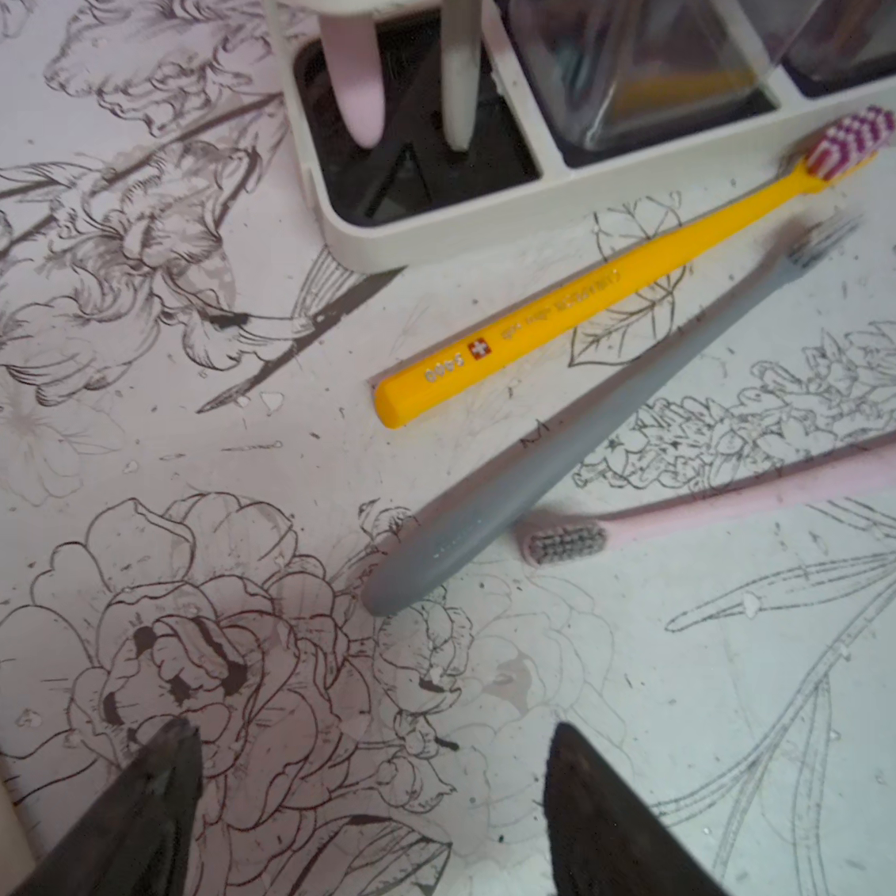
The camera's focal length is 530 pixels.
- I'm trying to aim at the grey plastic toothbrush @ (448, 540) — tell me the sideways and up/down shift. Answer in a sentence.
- The alignment correction needed for the grey plastic toothbrush @ (448, 540) in the gripper's frame is 2.1 cm right and 0.0 cm up.
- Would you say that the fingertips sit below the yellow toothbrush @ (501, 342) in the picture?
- Yes.
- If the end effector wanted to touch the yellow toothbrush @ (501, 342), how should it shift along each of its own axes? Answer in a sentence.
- The three-part move needed to put the fingertips on the yellow toothbrush @ (501, 342) is 3.9 cm right, 4.2 cm up and 9.5 cm forward.
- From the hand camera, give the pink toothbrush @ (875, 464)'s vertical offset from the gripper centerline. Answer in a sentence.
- In the gripper's frame, the pink toothbrush @ (875, 464) sits relative to its pointing line, up or down, at 1.5 cm up.
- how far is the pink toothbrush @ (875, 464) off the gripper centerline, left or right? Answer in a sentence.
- Measured sideways from the fingers, the position of the pink toothbrush @ (875, 464) is 14.6 cm right.
